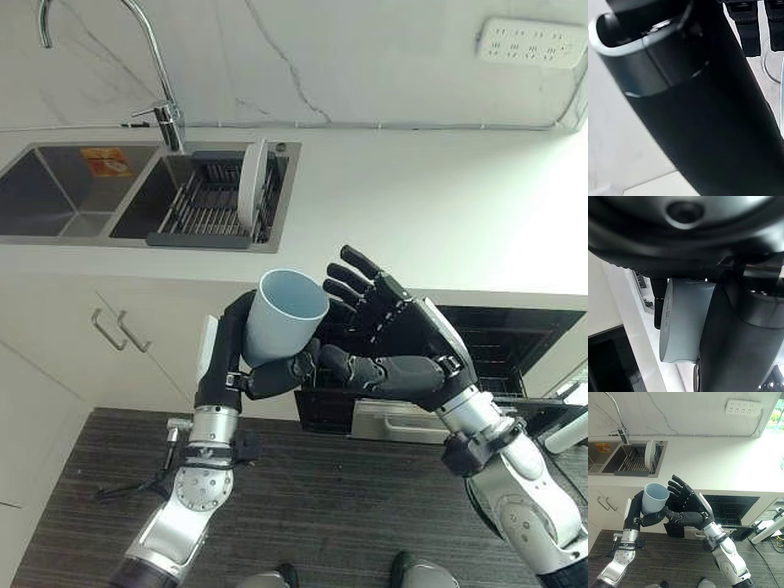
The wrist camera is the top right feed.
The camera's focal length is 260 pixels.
Judge whether the point at [650, 81] lies more than 0.15 meters away from the camera. Answer yes or no. no
Range to the point at [737, 57]? Close to 0.075 meters.
What's the depth to the point at [664, 124]? Close to 0.077 meters.
